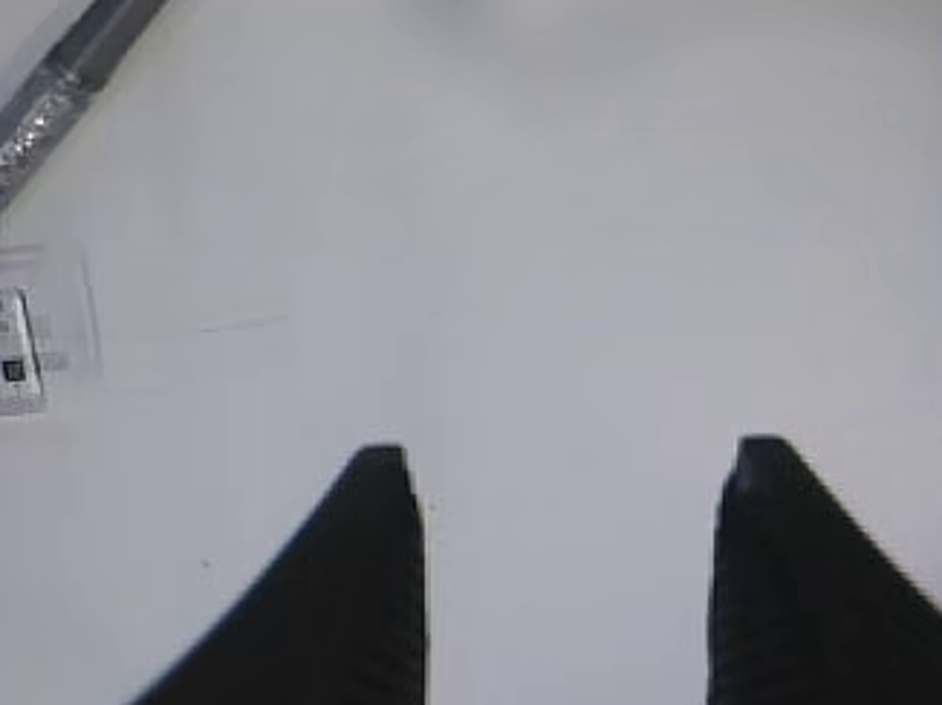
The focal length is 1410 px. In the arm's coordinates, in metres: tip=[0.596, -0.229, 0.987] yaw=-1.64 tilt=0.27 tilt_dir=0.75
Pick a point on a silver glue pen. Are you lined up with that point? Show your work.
Silver glue pen: pixel (62, 88)
Where the gripper would land: (717, 91)
Gap right in the picture ≈ -0.144 m
Gap up in the picture ≈ -0.001 m
Picture right, in the arm's axes = (cos(yaw), sin(yaw)) = (cos(-1.64), sin(-1.64)) = (-0.069, -0.998)
Picture up, in the arm's axes = (-sin(yaw), cos(yaw)) = (0.998, -0.069)
Move = gap right · picture right + gap up · picture up = -0.144 · (-0.069, -0.998) + (-0.001) · (0.998, -0.069) = (0.009, 0.144) m
New position = tip + move = (0.596, -0.229) + (0.009, 0.144) = (0.605, -0.085) m
Distance to move = √(0.009² + 0.144²) = 0.144 m
Lined up (within 0.02 m)? 0.144 ≥ 0.02, so no
